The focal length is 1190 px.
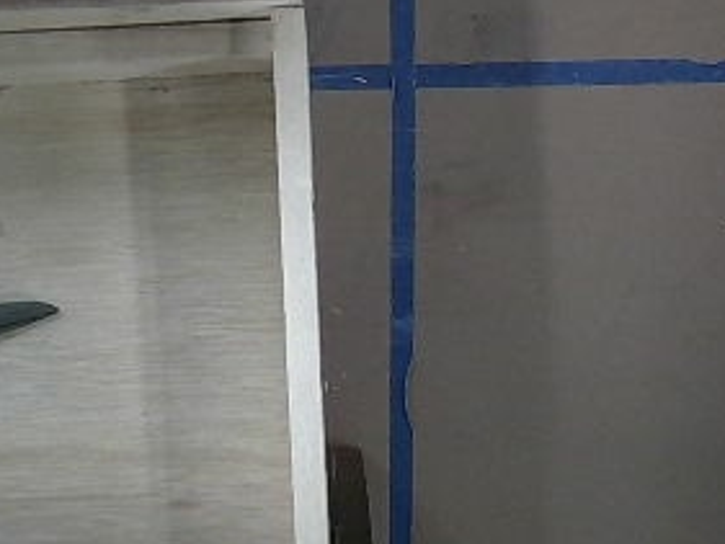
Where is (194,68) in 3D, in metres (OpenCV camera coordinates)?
(-0.052, -0.063, 0.370)

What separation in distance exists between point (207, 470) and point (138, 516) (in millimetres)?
28

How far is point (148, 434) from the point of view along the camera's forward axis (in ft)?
1.264

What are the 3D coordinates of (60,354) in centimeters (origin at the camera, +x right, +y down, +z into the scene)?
(-9.8, 2.7, 38.3)

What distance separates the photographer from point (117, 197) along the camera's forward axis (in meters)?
0.381

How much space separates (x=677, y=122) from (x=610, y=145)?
29mm

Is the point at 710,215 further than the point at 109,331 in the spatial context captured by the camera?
Yes

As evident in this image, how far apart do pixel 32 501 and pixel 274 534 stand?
81 mm

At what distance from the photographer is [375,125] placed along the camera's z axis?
1.646 feet

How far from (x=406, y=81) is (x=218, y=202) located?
0.145 meters

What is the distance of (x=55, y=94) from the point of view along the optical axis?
1.242 ft

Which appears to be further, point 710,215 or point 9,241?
point 710,215

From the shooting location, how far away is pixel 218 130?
38.0 centimetres

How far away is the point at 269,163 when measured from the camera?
0.382m

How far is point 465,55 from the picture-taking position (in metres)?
0.499

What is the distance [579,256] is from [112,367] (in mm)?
217

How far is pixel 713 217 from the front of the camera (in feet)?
1.667

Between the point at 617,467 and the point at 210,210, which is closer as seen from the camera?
the point at 210,210

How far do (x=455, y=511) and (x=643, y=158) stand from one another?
172 millimetres

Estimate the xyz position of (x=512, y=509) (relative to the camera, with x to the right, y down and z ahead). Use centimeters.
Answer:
(6.6, 10.5, 52.3)

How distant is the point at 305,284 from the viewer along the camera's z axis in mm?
351
